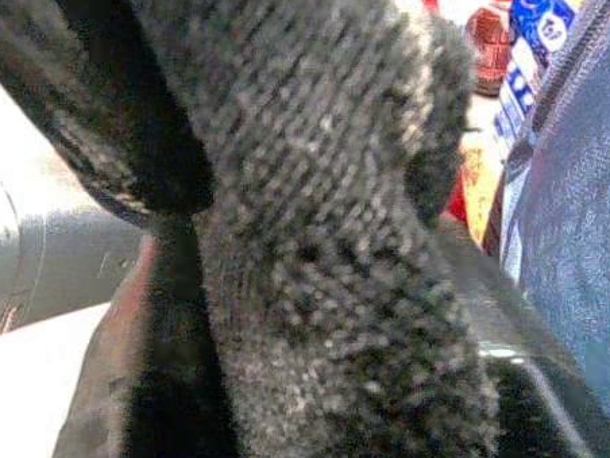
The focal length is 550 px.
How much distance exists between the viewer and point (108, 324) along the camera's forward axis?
6.3 cm

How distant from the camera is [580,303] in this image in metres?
0.272

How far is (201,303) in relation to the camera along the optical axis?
61mm

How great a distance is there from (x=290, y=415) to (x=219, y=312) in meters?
0.013

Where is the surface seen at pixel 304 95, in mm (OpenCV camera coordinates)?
(0, -13, 54)

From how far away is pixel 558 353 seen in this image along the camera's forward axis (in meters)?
0.063

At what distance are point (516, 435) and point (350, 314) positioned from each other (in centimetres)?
2.3

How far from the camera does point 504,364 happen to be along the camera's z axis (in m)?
0.060

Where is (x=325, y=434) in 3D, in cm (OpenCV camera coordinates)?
(0.2, 2.1, 5.5)

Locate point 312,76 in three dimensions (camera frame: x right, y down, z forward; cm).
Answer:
(0.1, -1.5, 5.5)

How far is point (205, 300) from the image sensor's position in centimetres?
6.1

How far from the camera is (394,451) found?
5.6 centimetres

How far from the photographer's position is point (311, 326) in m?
0.053

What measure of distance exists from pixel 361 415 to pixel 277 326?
0.039ft

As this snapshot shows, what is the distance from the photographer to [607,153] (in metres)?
0.263
